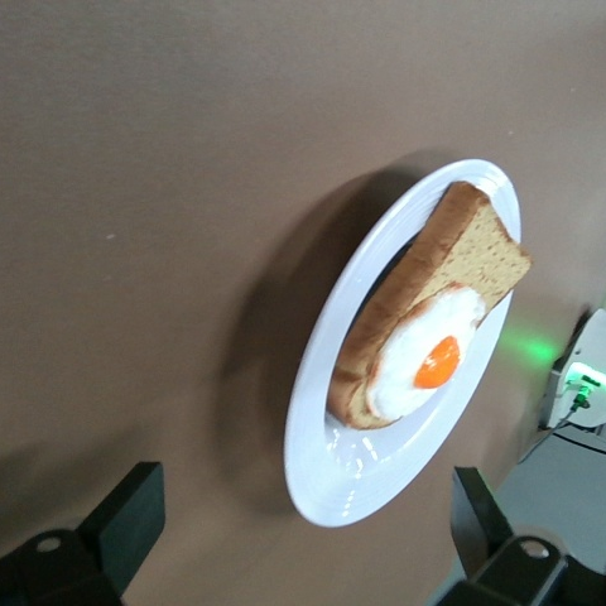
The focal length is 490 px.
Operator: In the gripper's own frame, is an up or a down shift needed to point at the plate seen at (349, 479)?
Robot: down
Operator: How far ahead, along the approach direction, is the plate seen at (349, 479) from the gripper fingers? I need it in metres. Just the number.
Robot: 0.112
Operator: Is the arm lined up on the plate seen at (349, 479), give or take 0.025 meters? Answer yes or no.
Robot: No
